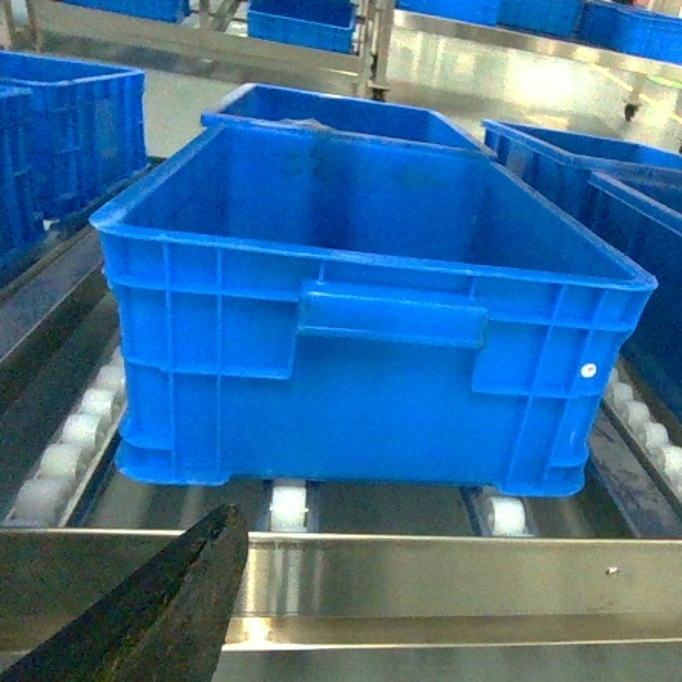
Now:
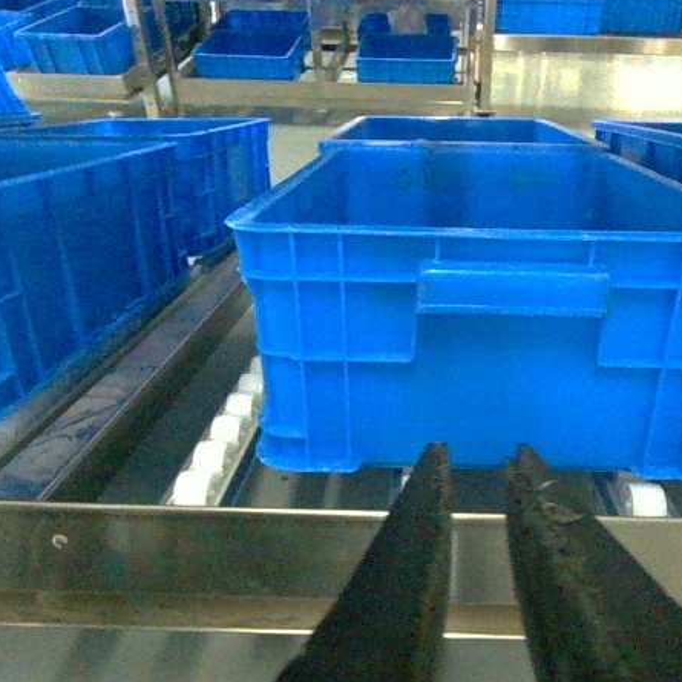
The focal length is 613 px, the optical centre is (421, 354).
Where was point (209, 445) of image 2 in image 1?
[60, 449]
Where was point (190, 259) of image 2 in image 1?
[46, 223]
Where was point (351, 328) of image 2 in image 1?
[226, 342]
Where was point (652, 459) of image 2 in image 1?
[514, 477]
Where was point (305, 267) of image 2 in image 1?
[180, 277]
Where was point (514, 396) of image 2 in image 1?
[389, 415]
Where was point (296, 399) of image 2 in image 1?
[162, 409]
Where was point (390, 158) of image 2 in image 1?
[277, 140]
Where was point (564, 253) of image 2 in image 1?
[447, 285]
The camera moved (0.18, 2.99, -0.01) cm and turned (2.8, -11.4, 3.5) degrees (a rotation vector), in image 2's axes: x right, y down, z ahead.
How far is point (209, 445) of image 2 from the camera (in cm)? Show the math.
Match in image 1: (60, 449)
Lens distortion: small
Corrected for the turn = (60, 449) rotated by (-2.8, 11.4, -3.5) degrees = (213, 487)
Shift in y = 487 - 445 = 42 px
Pixels from centre = 487 - 354 = 133 px
Depth = (focal length * move down - pixels from centre * move ahead) / shift = (613 * 2.99 - 133 * (-0.01)) / 42 = (1832.87 - (-1.33)) / 42 = 1834.2 / 42 = 43.7 cm
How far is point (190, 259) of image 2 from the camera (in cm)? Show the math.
Match in image 1: (46, 223)
Lens distortion: small
Corrected for the turn = (46, 223) rotated by (-2.8, 11.4, -3.5) degrees = (194, 282)
Shift in y = 282 - 259 = 23 px
Pixels from centre = 282 - 354 = -72 px
Depth = (focal length * move down - pixels from centre * move ahead) / shift = (613 * 2.99 - (-72) * (-0.01)) / 23 = (1832.87 - 0.72) / 23 = 1832.15 / 23 = 79.7 cm
